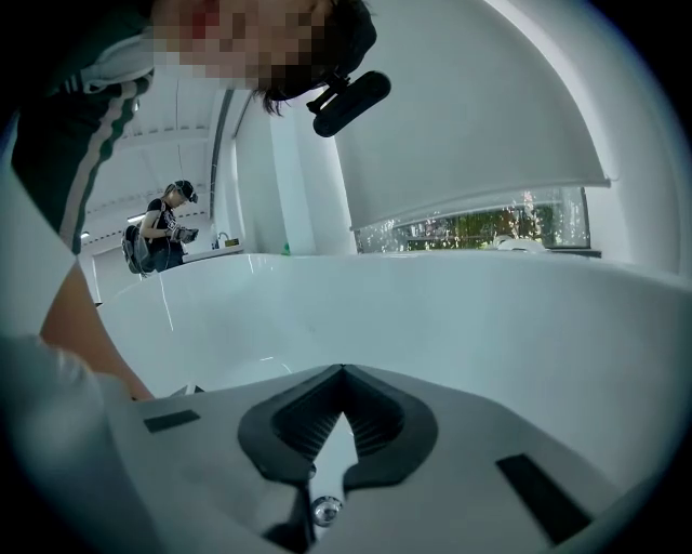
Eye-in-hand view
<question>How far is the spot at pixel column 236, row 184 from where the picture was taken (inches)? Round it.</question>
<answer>Roughly 64in from the viewpoint.</answer>
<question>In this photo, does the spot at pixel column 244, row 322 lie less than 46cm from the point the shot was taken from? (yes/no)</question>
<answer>no</answer>
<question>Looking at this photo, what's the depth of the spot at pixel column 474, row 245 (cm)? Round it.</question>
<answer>I'd estimate 50cm.</answer>
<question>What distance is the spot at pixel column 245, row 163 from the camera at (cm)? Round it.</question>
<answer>131cm from the camera.</answer>
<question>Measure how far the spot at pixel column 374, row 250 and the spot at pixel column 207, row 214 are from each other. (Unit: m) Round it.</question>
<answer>Around 5.38m, point to point.</answer>
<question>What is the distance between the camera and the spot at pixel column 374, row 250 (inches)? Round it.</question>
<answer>Roughly 28in.</answer>
